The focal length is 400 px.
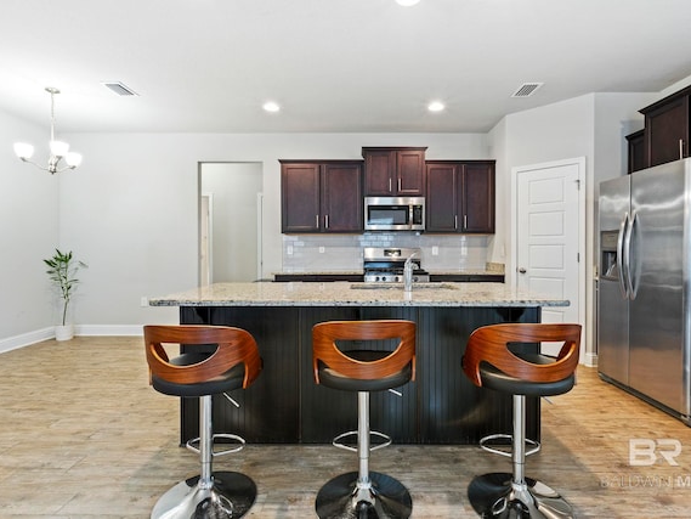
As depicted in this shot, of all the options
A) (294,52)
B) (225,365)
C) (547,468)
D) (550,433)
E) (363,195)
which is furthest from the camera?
(363,195)

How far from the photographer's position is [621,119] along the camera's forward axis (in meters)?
3.82

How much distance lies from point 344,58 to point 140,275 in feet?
13.1

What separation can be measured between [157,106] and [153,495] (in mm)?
3808

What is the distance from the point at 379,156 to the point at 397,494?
382cm

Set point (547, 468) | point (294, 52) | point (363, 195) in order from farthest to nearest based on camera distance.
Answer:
point (363, 195) > point (294, 52) > point (547, 468)

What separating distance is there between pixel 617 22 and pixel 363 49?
1734 millimetres

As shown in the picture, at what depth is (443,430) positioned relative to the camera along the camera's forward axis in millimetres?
2309

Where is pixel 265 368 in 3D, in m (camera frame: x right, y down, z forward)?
(-0.47, 0.64, 2.34)

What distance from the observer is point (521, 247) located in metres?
4.32

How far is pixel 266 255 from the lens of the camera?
17.4 feet

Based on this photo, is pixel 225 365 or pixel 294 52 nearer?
pixel 225 365

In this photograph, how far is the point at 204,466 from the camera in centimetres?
182

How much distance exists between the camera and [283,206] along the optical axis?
497cm

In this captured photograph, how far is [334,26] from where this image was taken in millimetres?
2693

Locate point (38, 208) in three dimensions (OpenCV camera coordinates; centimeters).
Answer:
(-381, -63, 509)

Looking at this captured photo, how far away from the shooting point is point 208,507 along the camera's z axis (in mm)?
1768

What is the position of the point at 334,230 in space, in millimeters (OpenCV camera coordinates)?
(-130, -365, 4955)

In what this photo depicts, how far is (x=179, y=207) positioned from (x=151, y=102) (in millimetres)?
1528

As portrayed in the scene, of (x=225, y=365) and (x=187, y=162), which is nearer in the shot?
(x=225, y=365)

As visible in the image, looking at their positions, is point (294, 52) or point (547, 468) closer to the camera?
point (547, 468)

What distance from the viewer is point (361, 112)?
4.43m

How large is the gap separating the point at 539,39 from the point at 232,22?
2.16 m
